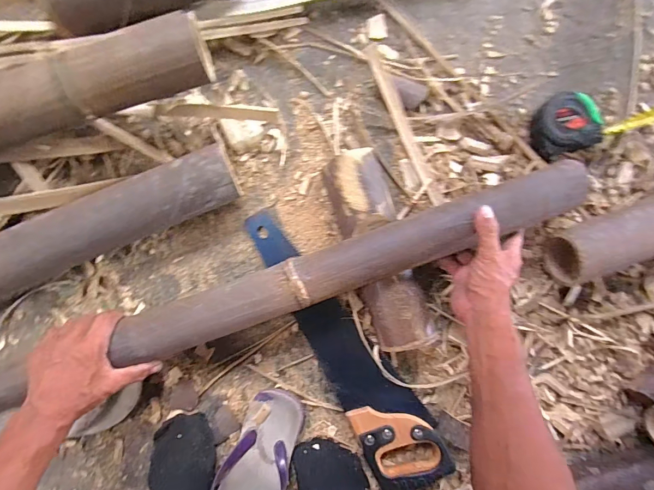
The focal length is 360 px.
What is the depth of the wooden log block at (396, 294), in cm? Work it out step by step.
Opposite edges: (345, 150), (409, 351)
Real size ≈ 30.0 cm
Apparent size = √((409 − 345)² + (351 − 150)²) = 211 px
Distance = focal length × real size ÷ apparent size = 360 × 30.0 ÷ 211 = 51.2 cm
